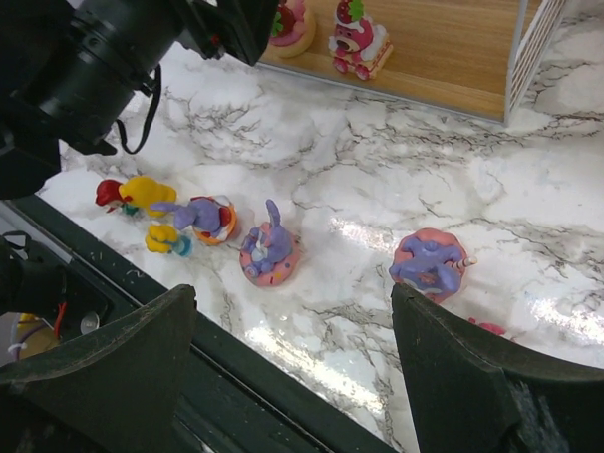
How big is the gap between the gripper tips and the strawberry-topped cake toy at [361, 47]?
11.4 inches

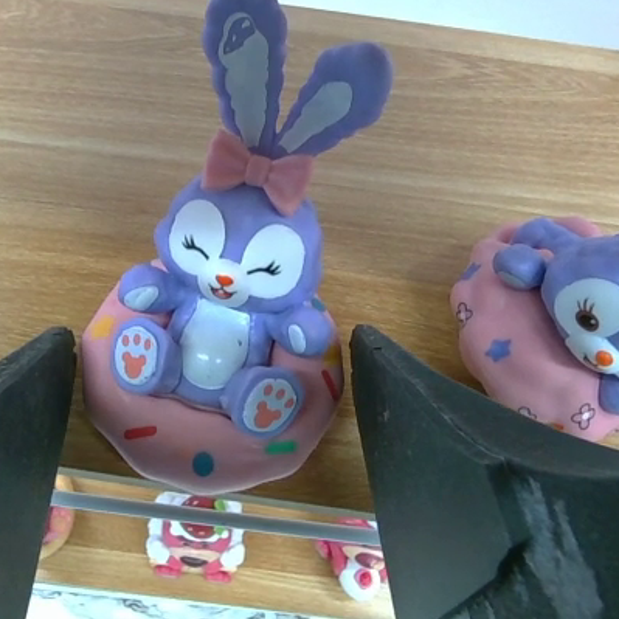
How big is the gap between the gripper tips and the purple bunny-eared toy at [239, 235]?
1.4 inches

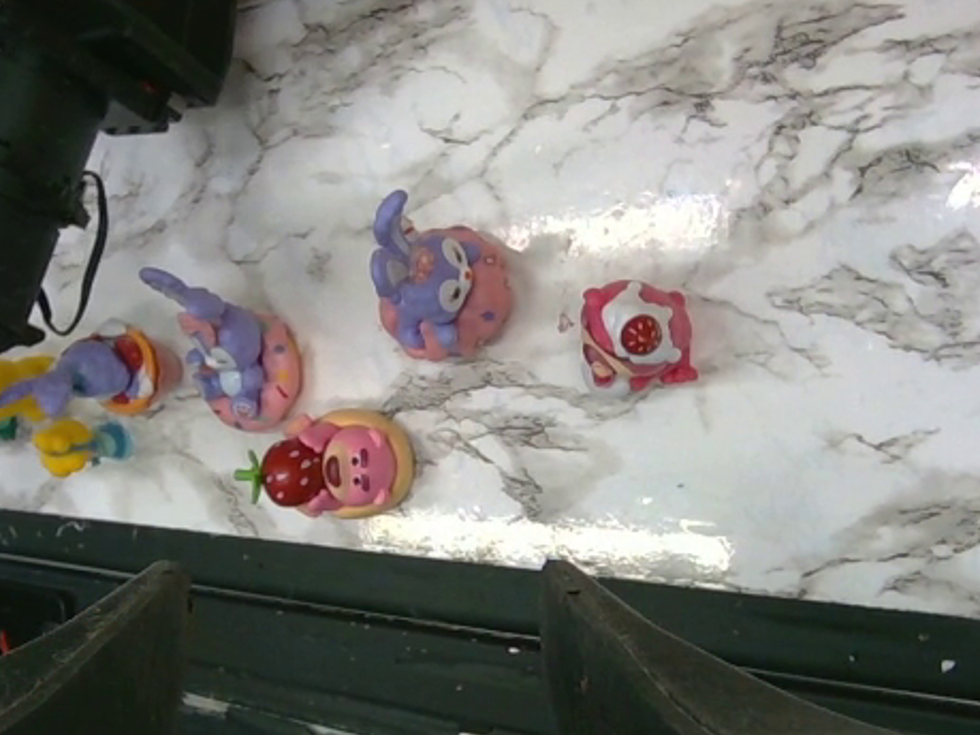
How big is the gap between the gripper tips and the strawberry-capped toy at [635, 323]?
6.6 inches

